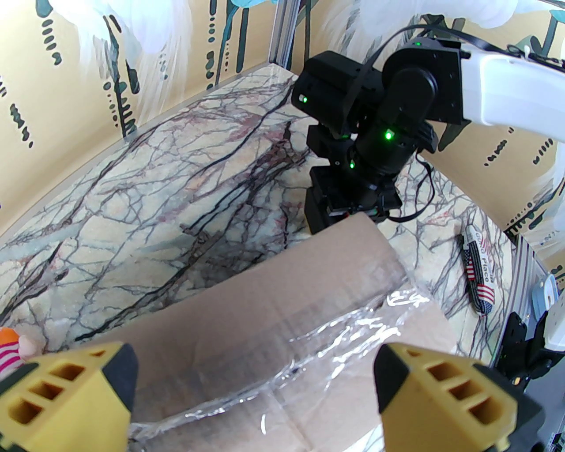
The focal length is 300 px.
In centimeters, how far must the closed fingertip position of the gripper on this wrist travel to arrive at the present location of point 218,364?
6.7

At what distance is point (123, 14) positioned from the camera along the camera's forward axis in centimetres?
30.0

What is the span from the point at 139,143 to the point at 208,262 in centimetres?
23.7

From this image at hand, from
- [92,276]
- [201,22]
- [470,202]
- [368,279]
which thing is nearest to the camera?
[368,279]

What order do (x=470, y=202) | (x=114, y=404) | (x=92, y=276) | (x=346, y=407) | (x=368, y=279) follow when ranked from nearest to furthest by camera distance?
1. (x=114, y=404)
2. (x=346, y=407)
3. (x=368, y=279)
4. (x=92, y=276)
5. (x=470, y=202)

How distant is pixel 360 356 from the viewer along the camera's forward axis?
0.506ft

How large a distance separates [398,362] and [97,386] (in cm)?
9.0

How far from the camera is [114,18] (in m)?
0.29

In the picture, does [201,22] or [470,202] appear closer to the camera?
[201,22]

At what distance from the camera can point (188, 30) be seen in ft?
1.36

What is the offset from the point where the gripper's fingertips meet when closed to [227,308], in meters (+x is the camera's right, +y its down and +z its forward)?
(-0.012, 0.008, 0.075)

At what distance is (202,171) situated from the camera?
0.43 metres

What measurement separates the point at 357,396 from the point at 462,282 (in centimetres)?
36.1

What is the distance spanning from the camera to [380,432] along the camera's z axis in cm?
25.7

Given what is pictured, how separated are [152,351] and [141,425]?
0.154 feet

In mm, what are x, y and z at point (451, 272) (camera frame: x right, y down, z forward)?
(312, 88, 385)

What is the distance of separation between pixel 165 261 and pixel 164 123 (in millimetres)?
252

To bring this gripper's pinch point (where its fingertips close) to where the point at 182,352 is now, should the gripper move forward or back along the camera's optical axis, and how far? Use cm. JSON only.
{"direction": "forward", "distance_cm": 5.7}

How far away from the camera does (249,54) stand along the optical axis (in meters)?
0.58

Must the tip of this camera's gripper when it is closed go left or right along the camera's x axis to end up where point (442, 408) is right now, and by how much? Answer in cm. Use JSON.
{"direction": "right", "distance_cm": 5.1}

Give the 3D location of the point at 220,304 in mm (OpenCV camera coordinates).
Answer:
(-21, 52, 168)

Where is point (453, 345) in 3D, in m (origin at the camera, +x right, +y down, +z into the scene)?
(0.142, 0.093, 0.158)

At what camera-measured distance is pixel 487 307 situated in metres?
0.33

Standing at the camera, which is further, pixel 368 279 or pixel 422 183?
pixel 422 183

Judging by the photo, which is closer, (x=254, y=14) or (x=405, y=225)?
(x=405, y=225)

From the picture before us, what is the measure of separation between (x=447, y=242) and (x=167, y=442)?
480 millimetres

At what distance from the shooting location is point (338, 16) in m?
0.49
